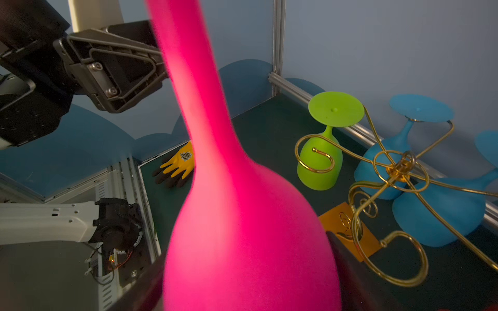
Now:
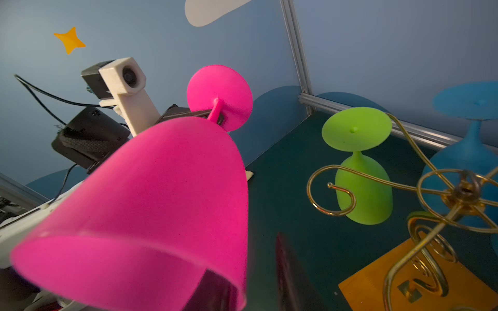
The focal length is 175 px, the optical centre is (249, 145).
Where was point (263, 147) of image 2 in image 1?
hidden
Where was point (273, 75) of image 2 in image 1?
[250, 45]
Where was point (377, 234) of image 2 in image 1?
[315, 202]
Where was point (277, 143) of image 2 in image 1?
[241, 116]
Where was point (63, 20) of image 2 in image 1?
out of view
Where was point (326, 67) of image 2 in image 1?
[301, 53]
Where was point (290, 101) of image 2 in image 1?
[260, 77]
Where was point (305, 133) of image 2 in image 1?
[268, 112]
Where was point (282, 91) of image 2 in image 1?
[255, 65]
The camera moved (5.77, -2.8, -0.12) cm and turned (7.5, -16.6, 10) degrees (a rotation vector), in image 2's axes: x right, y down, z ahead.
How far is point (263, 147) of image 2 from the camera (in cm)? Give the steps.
In image 1: hidden, so can't triangulate
Depth by eye ≈ 89.6 cm
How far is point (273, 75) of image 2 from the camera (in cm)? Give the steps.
In image 1: (250, 45)
Lens distortion: small, but non-square pixels can throw off triangulation
Depth by eye ≈ 77.1 cm
